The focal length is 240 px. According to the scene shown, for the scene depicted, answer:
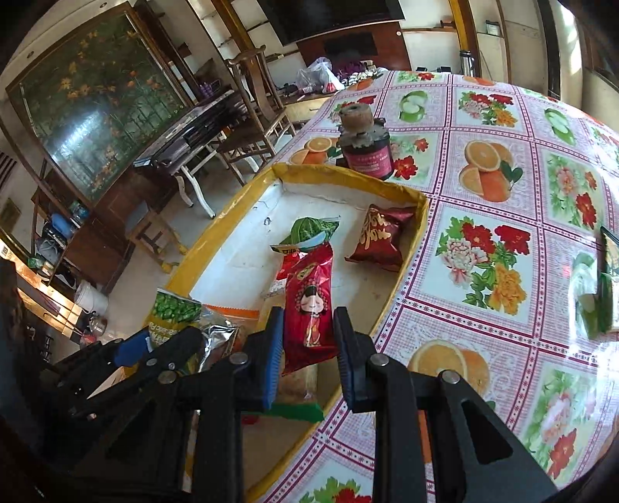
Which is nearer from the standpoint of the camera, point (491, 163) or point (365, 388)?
point (365, 388)

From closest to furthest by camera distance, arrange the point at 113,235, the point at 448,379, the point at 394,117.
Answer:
1. the point at 448,379
2. the point at 394,117
3. the point at 113,235

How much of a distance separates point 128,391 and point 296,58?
2.78 m

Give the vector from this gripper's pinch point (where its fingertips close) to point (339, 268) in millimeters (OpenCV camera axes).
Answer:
(27, -25, 80)

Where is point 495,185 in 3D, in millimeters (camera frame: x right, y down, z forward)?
(202, -75, 188)

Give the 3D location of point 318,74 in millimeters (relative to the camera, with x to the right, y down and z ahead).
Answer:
(100, -1617, 1676)

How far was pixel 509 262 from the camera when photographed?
5.82 inches

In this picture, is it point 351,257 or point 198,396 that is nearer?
point 198,396

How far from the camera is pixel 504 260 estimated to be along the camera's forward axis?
5.96 inches

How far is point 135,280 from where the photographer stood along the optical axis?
1801 mm

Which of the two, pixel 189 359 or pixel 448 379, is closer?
pixel 448 379

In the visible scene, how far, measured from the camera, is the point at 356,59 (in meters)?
1.64

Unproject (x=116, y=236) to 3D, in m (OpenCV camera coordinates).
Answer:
(-2.113, -0.206, 2.022)

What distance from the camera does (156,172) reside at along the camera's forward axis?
1.20 meters

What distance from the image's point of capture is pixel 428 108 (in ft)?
0.90

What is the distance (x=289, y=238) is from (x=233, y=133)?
1632 millimetres

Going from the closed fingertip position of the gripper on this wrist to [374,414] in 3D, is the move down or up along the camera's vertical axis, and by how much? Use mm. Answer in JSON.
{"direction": "down", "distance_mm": 72}

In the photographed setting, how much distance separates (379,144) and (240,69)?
1297 millimetres

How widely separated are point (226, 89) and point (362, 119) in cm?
322.4

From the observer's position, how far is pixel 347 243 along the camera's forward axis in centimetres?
22.1

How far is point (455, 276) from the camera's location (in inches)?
6.55

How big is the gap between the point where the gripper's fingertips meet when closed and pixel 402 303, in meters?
0.09

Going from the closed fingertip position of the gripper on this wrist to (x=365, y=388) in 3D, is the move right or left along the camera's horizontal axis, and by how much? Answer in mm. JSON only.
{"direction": "right", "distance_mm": 18}

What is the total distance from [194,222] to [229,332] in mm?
1961

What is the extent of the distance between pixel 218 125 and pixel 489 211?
1647 millimetres

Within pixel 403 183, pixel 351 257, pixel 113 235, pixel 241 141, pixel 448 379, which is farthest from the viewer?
pixel 113 235

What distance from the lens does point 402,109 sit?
0.988 feet
